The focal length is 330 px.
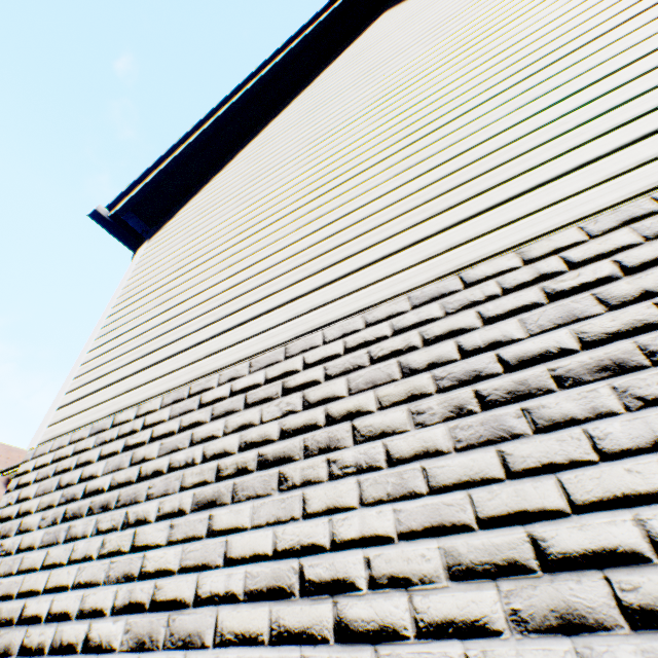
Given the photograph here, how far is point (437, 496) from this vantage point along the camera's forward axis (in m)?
1.10

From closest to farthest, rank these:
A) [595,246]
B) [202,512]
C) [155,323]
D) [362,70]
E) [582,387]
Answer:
[582,387], [595,246], [202,512], [155,323], [362,70]

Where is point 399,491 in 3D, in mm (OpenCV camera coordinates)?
(251, 580, 1171)

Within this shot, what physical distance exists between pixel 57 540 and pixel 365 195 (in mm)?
3002

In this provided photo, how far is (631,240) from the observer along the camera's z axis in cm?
127

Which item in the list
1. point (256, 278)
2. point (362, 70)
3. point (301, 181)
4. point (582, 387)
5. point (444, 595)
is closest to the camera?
point (444, 595)

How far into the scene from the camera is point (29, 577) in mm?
1901

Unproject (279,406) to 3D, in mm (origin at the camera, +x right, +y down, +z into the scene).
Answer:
(-257, 399, 1692)

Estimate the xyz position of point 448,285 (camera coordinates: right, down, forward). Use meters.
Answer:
(0.58, -0.21, 1.59)

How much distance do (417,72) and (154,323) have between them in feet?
11.9

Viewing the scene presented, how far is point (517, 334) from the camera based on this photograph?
4.21 ft

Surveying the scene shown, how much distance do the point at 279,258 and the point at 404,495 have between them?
1945 mm

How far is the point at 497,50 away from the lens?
9.07ft

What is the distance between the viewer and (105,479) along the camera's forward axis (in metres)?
2.07

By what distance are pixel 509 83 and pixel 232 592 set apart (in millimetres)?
3424

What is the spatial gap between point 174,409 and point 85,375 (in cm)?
170

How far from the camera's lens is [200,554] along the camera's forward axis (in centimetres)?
143

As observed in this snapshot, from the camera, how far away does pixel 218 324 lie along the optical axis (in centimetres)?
247

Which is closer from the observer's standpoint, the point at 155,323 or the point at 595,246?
the point at 595,246

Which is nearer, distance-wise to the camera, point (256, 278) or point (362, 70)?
point (256, 278)

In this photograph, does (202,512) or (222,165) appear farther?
(222,165)

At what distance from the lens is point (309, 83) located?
18.1 feet

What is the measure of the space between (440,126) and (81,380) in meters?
3.86
